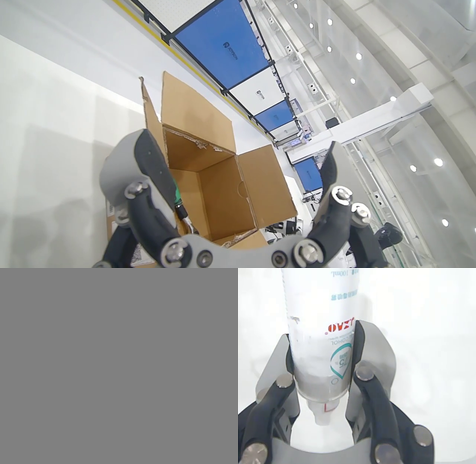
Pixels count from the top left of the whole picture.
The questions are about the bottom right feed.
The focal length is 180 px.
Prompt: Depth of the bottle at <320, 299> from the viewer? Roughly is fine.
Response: Approx. 0.07m.

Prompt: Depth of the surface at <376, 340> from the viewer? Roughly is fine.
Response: Approx. 0.10m.

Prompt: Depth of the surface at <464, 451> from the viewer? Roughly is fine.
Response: Approx. 0.24m.

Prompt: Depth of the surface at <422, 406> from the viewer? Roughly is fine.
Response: Approx. 0.22m.

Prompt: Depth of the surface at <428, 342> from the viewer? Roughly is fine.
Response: Approx. 0.18m.

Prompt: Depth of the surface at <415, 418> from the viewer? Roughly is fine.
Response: Approx. 0.23m.

